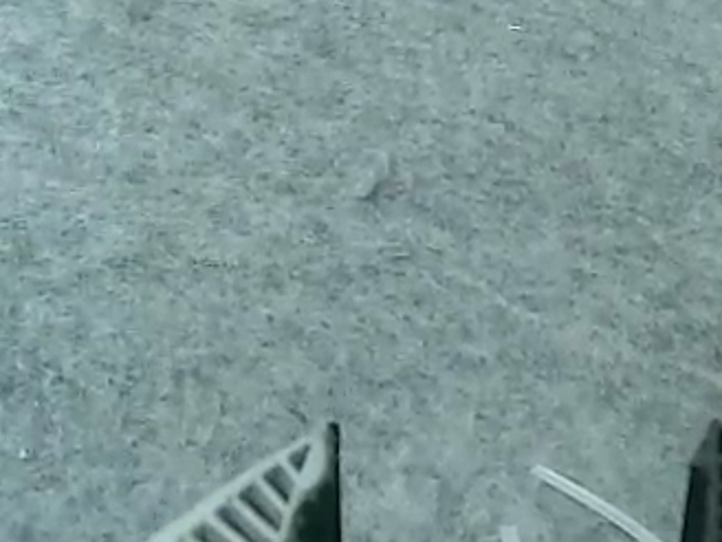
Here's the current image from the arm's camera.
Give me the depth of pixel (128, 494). Roughly 22.1 centimetres.
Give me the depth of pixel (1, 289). Roughly 24.8 centimetres.
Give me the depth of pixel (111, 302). Roughly 24.8 centimetres.
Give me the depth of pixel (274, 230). Roughly 26.6 centimetres.
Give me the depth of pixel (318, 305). Roughly 25.3 centimetres.
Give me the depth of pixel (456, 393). Roughly 24.1 centimetres.
